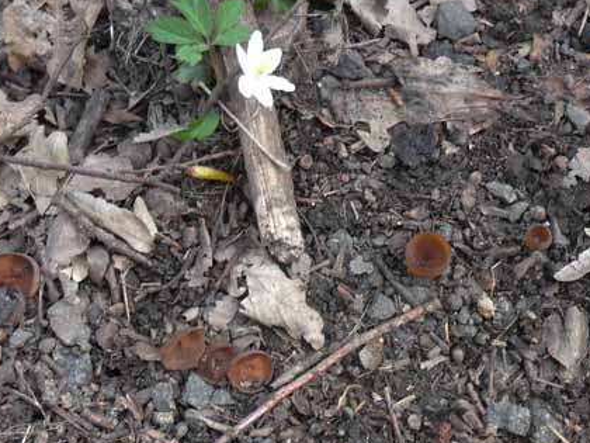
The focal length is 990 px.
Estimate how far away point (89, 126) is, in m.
0.59
